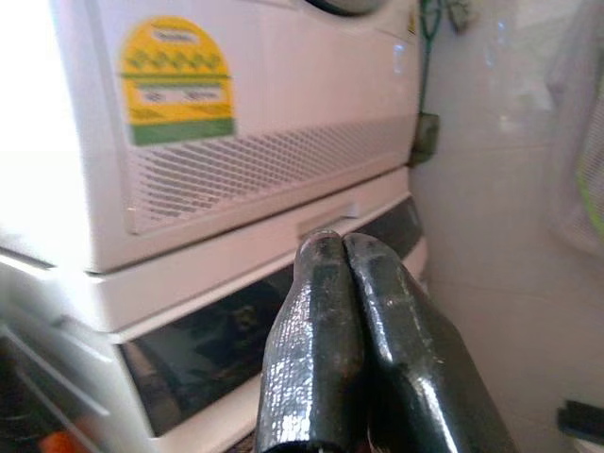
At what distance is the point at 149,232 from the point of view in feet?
0.961

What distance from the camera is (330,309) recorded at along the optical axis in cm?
6.3

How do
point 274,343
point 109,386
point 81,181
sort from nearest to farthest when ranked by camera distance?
point 274,343 → point 81,181 → point 109,386

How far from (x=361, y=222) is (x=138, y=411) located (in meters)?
0.346

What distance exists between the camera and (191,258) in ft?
1.076

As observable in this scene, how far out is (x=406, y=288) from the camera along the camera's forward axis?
0.067m

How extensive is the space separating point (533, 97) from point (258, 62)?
499mm

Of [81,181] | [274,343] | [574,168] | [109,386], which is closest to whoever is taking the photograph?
[274,343]

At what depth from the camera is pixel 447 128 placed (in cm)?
70.9

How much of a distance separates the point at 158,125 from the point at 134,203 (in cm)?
6.0

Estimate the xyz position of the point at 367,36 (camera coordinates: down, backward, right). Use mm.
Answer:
(-222, -449, 80)

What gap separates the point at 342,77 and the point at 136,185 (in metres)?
0.258

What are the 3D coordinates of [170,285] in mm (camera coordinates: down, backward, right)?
(54, -315, -110)

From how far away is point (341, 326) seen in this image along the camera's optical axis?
60mm

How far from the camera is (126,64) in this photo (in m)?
0.252

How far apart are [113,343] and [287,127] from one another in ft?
0.785

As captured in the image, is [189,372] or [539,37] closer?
[189,372]

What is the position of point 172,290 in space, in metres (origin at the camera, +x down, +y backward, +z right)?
(0.058, -0.317, -0.109)

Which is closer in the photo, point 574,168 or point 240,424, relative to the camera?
point 240,424

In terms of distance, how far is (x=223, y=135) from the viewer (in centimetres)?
31.1

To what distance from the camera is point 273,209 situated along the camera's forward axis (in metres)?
0.386

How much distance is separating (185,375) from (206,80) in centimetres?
24.2
